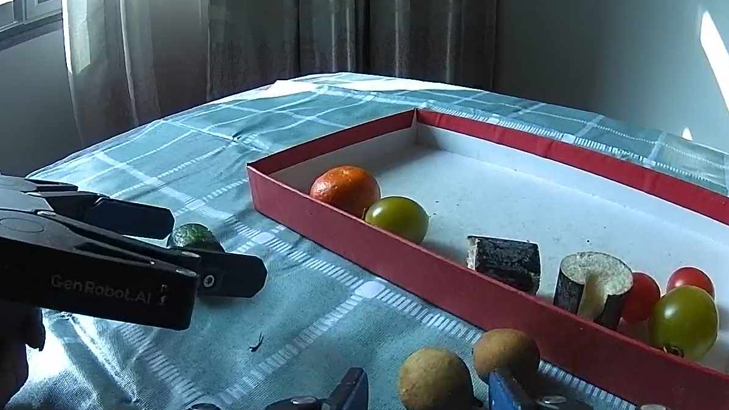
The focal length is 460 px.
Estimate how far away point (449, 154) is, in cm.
39.7
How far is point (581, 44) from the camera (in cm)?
106.9
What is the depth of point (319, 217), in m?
0.25
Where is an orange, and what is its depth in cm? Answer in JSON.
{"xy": [350, 189], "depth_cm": 26.4}
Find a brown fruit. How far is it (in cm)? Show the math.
Position in the image: (435, 384)
Endpoints: (398, 389), (471, 382)
Apparent size = sqrt((471 - 398)^2 + (389 - 382)^2) = 73 px
Actual size: about 2.6 cm
Distance = focal length * actual size / apparent size = 460 * 2.6 / 73 = 16.4 cm
